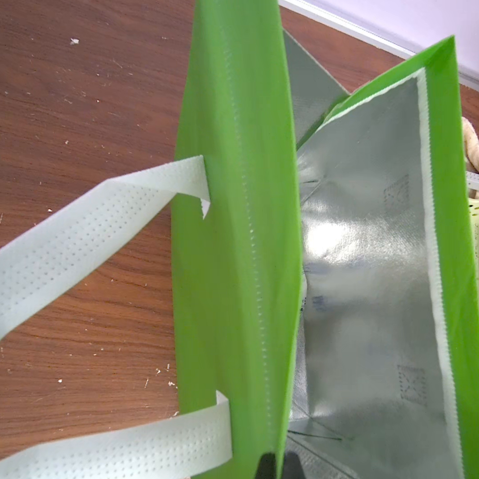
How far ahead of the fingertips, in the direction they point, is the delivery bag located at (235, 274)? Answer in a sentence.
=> The approach-axis offset between the TCP and the delivery bag located at (235, 274) is 3.5 cm.
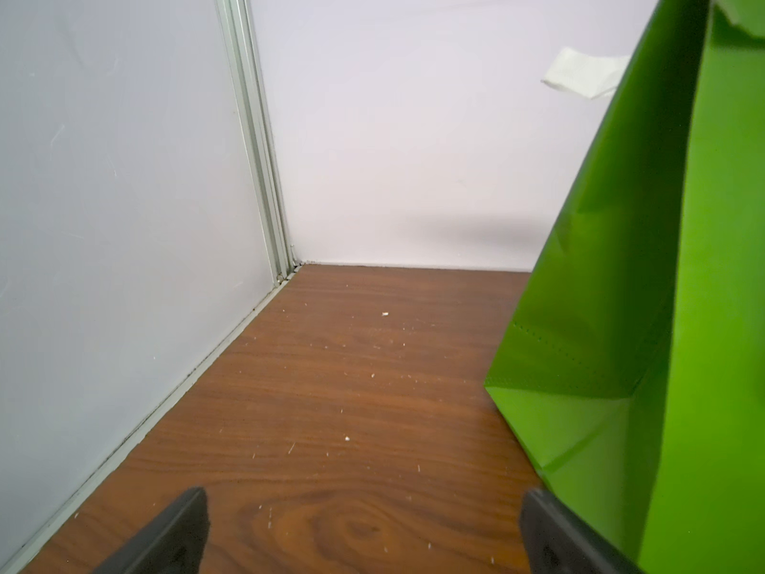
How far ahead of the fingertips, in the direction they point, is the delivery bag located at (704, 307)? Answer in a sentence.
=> The approach-axis offset between the TCP and the delivery bag located at (704, 307) is 3.2 cm.
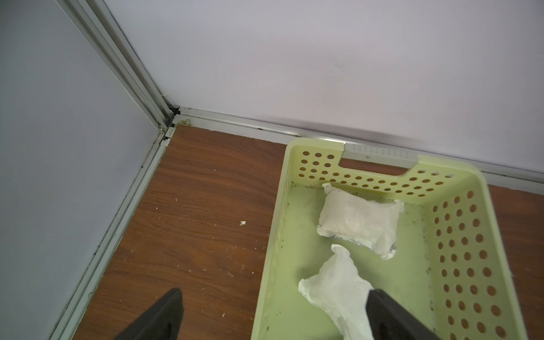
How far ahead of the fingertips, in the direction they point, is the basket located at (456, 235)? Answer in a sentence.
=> The approach-axis offset between the TCP and the basket located at (456, 235) is 10.7 cm.
